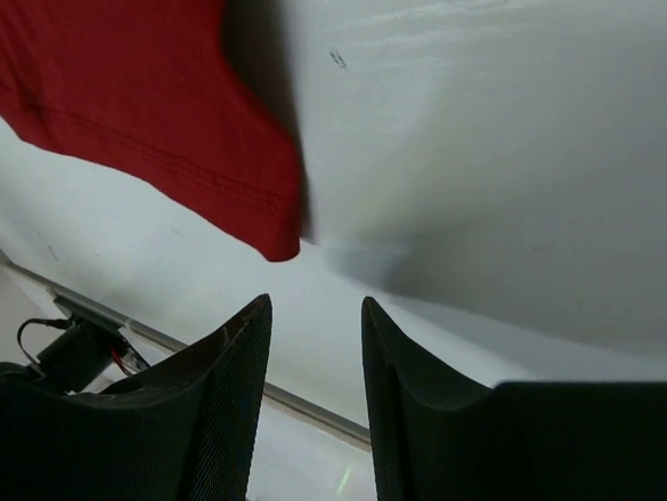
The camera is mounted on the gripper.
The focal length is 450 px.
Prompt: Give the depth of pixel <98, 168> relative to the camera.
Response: 232 mm.

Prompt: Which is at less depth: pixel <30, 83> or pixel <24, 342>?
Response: Pixel <30, 83>.

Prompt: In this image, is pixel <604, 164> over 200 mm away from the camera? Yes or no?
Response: No.

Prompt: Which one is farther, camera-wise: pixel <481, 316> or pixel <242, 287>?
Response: Pixel <242, 287>.

